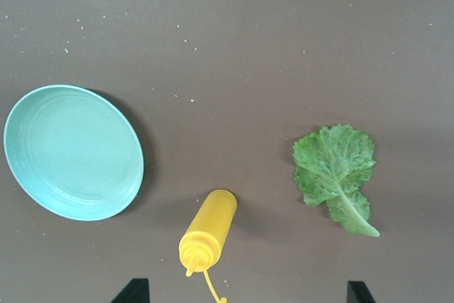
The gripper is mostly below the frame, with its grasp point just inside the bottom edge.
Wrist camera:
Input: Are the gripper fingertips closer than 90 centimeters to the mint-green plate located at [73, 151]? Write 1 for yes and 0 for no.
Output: 1
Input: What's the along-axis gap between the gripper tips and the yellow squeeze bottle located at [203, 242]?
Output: About 19.8 centimeters along the axis.
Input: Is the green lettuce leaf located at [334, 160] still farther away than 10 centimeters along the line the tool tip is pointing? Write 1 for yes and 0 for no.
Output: 1
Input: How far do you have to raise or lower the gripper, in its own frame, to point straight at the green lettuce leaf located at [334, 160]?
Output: The gripper's vertical error to the green lettuce leaf located at [334, 160], expressed in its own frame, is 3.3 centimeters up.
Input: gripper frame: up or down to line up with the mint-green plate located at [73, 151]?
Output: For pointing at the mint-green plate located at [73, 151], the required vertical shift in the tool frame is up.
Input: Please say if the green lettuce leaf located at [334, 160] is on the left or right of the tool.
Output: It's right for the green lettuce leaf located at [334, 160].
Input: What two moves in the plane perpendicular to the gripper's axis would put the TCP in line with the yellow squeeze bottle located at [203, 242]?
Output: The sideways and vertical offset from the gripper's axis to the yellow squeeze bottle located at [203, 242] is 6.4 centimeters to the left and 4.6 centimeters down.
